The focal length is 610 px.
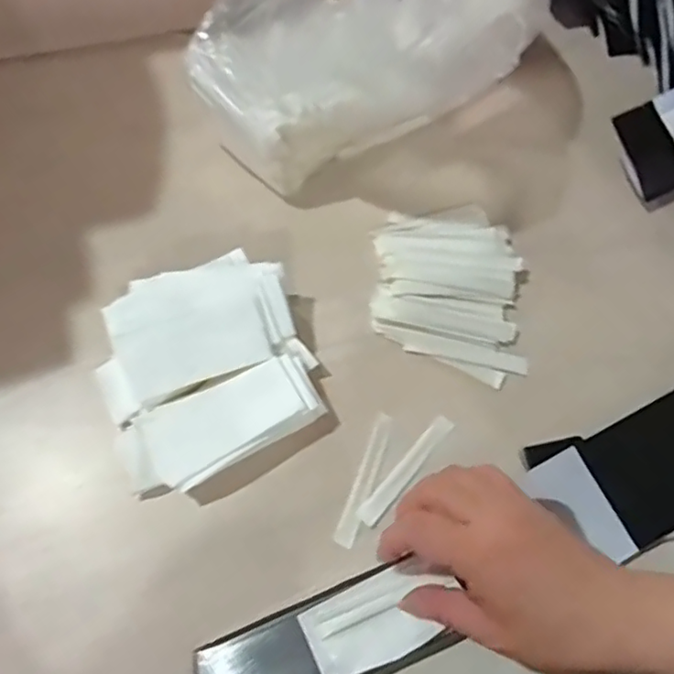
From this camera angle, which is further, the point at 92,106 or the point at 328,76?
the point at 92,106

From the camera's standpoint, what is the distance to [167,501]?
0.407 metres

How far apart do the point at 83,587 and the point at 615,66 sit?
61.9 centimetres

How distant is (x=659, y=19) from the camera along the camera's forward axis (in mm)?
517

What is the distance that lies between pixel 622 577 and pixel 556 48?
0.480m

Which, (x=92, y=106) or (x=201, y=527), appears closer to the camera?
(x=201, y=527)

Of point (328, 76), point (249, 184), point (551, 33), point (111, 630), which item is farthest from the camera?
point (551, 33)

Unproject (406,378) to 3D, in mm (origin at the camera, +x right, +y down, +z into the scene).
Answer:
(50, 30, 438)

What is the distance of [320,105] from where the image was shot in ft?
1.486

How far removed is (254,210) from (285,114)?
8.6 cm

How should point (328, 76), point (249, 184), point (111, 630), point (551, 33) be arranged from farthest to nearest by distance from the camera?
point (551, 33), point (249, 184), point (328, 76), point (111, 630)

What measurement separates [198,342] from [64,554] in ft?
0.519

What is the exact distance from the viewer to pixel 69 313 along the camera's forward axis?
458mm

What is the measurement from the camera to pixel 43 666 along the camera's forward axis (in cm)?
35.9

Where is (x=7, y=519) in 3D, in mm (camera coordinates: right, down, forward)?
(-213, 118, 393)

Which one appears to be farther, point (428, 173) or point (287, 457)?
point (428, 173)

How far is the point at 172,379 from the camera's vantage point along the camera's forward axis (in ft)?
1.351

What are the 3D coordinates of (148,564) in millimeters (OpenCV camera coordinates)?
(-121, 146, 392)

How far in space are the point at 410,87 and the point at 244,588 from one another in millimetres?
359

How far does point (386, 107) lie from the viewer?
448 millimetres

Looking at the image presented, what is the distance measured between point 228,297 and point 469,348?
17.8 centimetres

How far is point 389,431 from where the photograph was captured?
0.417 metres

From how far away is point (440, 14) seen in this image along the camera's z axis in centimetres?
46.6
